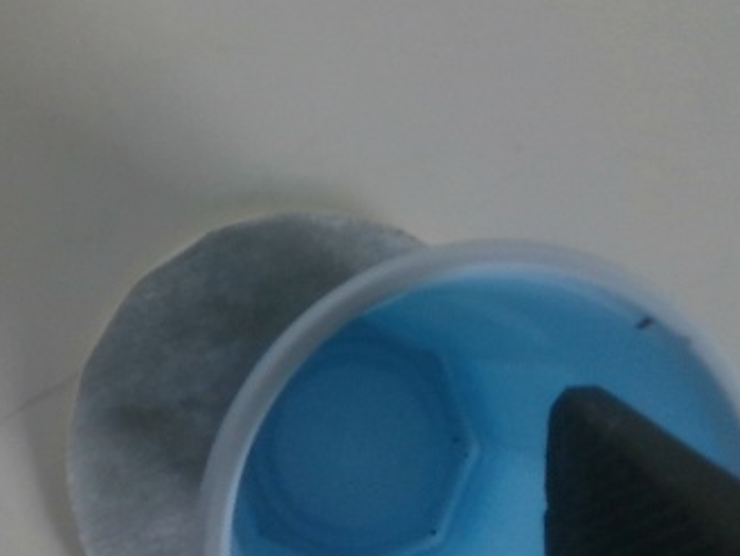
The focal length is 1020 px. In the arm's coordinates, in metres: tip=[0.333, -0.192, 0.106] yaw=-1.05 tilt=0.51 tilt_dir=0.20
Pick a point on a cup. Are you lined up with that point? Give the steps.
Cup: pixel (421, 469)
Spot straight below the gripper: (205, 420)
Gap right in the picture ~ 0.041 m
Gap up in the picture ~ -0.012 m
Picture right, in the arm's axes = (cos(yaw), sin(yaw)) = (cos(-1.05), sin(-1.05)) = (0.498, -0.867)
Picture up, in the arm's axes = (-sin(yaw), cos(yaw)) = (0.867, 0.498)
Move = gap right * picture right + gap up * picture up = 0.041 * (0.498, -0.867) + (-0.012) * (0.867, 0.498) = (0.010, -0.042) m
Goal = tip + move = (0.333, -0.192) + (0.010, -0.042) = (0.343, -0.234) m
Distance to move = sqrt(0.010**2 + (-0.042)**2) = 0.043 m
Lined up (within 0.02 m)? 0.043 >= 0.02, so no
